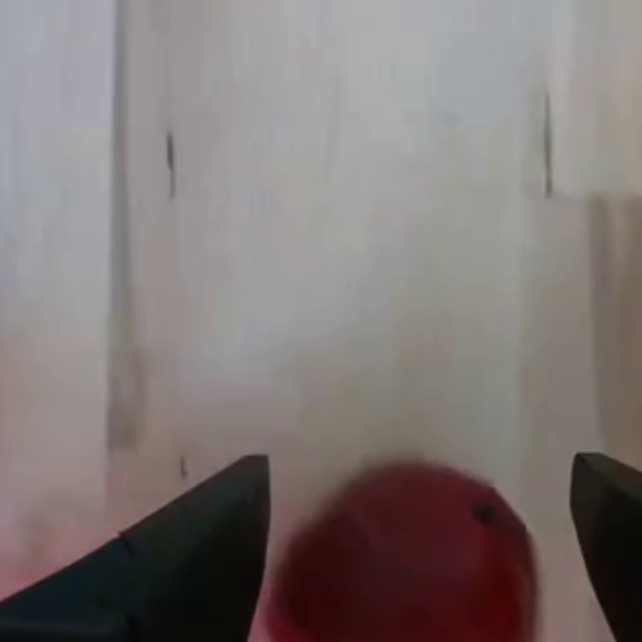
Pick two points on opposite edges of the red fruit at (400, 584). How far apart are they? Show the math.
Actual size ≈ 5.1 cm
Edges: (275, 584), (535, 584)
Apparent size = 535 − 275 = 260 px
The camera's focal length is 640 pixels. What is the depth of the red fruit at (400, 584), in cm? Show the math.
Depth = focal length × actual size / apparent size = 640 × 5.1 / 260 = 12.6 cm
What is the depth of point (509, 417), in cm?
13.3
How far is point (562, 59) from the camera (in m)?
0.131
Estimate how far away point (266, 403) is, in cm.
13.5
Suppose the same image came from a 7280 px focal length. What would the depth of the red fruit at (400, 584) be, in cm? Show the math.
Depth = focal length × actual size / apparent size = 7280 × 5.1 / 260 = 142.8 cm
